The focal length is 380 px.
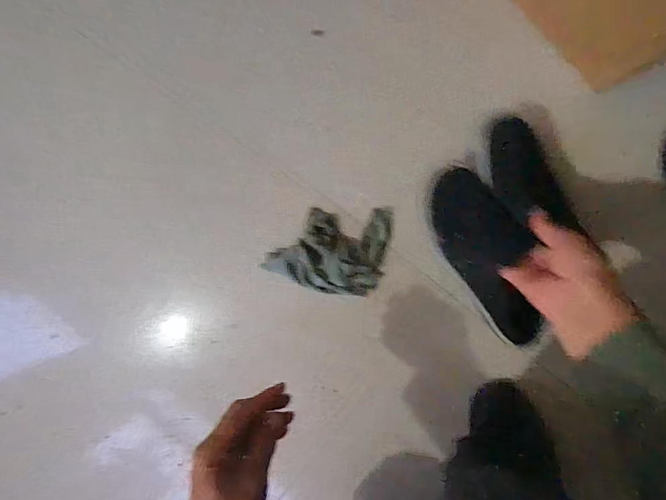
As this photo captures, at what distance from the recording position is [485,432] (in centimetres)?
54.9

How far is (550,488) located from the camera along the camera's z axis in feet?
1.59

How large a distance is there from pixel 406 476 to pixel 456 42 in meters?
0.65

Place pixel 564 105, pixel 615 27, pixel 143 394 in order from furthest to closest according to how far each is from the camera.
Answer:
pixel 564 105 > pixel 615 27 > pixel 143 394

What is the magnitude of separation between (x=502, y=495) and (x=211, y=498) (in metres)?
0.40

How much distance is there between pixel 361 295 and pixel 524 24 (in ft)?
1.49

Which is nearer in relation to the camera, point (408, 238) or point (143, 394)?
point (143, 394)

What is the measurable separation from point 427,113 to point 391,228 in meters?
0.19

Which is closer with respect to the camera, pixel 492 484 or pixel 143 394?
pixel 143 394

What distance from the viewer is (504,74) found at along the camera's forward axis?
55.9 cm

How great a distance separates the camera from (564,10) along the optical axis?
508mm

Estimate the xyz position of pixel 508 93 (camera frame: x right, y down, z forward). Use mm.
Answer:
(263, -235, 561)

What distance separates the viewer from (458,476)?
1.787 feet

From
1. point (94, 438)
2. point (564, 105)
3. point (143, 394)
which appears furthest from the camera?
point (564, 105)

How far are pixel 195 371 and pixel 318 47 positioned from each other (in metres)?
0.49

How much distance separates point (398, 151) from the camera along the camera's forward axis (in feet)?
1.97

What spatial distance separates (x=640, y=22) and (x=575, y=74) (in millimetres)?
83

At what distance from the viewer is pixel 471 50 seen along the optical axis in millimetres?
560

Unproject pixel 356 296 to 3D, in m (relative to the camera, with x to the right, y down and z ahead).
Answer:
(0.037, 0.071, 0.573)

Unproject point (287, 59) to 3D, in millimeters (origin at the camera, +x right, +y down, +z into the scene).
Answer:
(-69, -286, 566)

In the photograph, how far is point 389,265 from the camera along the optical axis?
0.58m

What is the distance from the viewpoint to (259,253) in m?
0.56
